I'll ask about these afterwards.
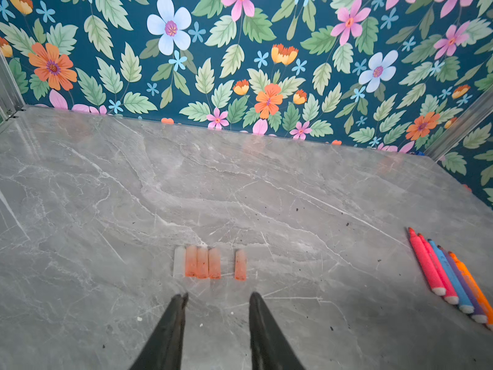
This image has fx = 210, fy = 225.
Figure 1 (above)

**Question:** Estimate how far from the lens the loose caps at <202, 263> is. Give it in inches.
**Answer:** 10.5 inches

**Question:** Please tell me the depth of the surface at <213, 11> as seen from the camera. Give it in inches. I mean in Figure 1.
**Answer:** 16.1 inches

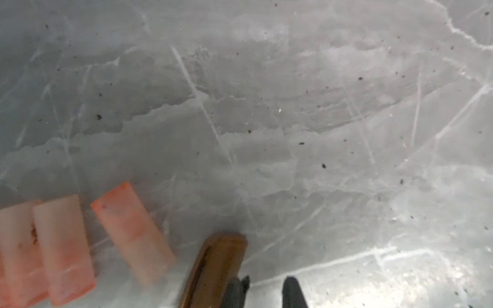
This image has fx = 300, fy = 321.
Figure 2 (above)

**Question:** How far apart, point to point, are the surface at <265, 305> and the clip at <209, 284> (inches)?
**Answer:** 1.1 inches

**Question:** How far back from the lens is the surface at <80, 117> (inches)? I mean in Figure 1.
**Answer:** 16.4 inches

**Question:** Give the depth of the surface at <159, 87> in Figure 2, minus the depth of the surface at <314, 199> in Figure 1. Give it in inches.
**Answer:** -12.5 inches

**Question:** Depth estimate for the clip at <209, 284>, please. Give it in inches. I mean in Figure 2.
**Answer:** 4.8 inches

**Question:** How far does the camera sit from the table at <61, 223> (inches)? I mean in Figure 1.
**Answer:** 10.1 inches

